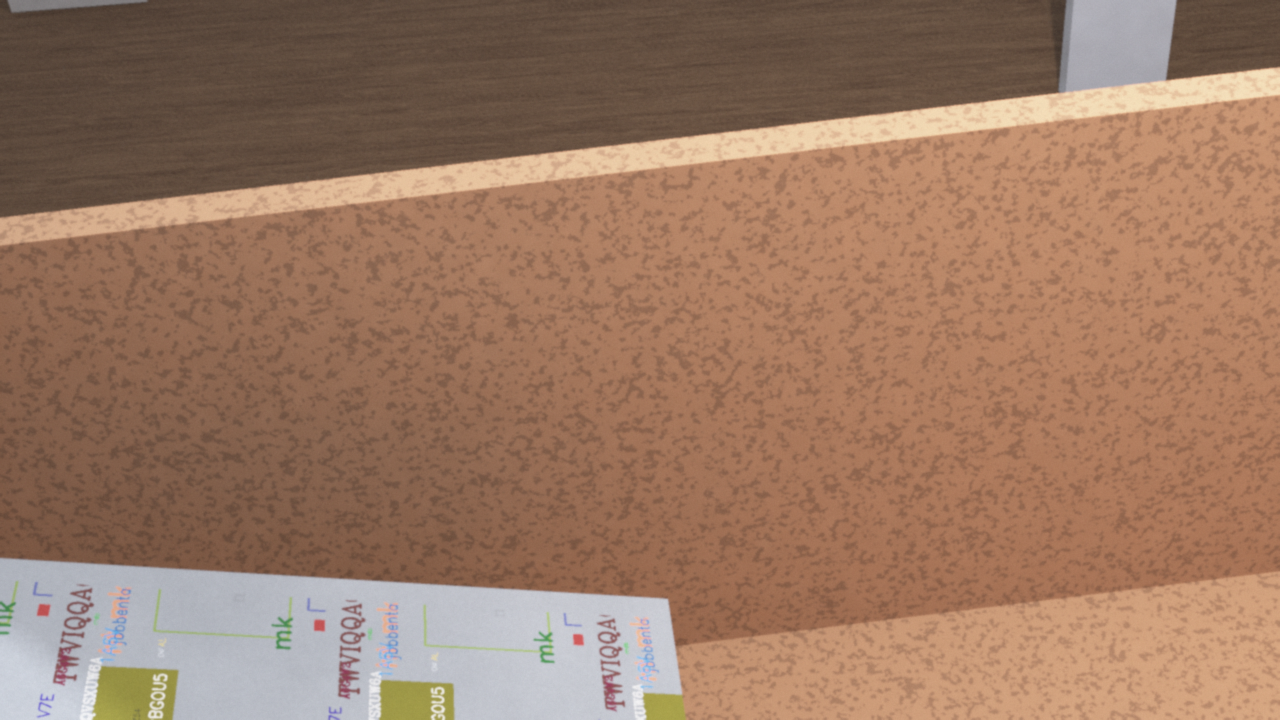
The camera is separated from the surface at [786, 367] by 45 centimetres.
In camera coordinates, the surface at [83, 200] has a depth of 240 centimetres.
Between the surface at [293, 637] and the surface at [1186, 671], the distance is 26 centimetres.
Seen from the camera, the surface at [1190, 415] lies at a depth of 47 centimetres.
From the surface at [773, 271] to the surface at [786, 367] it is 3 centimetres.
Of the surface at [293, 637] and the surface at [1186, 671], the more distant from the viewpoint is the surface at [1186, 671].
